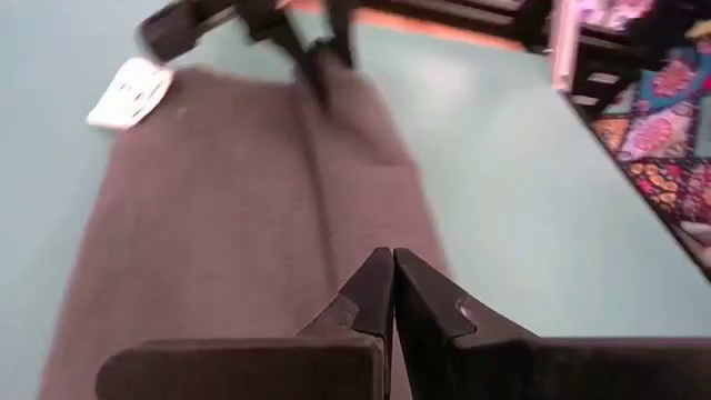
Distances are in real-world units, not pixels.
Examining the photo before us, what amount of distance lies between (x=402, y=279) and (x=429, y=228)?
15.7 cm

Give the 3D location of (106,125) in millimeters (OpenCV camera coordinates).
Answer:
(-155, -48, 218)

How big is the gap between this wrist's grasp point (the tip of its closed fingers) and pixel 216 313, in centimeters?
10.6

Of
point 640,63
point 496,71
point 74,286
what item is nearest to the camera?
point 74,286

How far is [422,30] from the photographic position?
1.413ft

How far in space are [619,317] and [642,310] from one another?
26mm

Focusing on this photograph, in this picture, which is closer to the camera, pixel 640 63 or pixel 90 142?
pixel 90 142

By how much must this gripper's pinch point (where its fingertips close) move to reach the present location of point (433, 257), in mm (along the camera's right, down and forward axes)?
(37, 15, 117)

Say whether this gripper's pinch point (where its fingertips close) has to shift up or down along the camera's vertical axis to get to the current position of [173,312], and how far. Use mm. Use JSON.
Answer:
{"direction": "down", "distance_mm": 32}

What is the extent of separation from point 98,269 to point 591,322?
288 mm

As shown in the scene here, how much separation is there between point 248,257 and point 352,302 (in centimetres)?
13.7

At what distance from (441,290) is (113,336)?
5.95 inches

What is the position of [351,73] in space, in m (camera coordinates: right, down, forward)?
(-0.005, -0.090, 0.250)

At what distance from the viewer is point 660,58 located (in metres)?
0.578

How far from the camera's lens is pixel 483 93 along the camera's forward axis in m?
0.382

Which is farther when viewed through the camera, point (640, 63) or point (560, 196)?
point (640, 63)

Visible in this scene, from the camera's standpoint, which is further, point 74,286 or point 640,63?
point 640,63

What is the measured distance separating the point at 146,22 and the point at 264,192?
114 millimetres

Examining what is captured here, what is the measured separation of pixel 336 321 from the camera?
0.063 m

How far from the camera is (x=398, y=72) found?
35.6 centimetres

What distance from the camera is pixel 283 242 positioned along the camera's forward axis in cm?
20.6

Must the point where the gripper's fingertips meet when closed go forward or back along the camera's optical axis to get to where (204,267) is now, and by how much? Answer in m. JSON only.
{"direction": "forward", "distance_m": 0.074}

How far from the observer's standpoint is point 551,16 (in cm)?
47.8

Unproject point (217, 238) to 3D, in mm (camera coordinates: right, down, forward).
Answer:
(-77, 19, 195)

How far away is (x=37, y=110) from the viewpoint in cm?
21.4

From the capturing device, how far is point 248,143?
0.243 meters

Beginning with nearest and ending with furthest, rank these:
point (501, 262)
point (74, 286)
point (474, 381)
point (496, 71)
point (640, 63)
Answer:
point (474, 381) < point (74, 286) < point (501, 262) < point (496, 71) < point (640, 63)
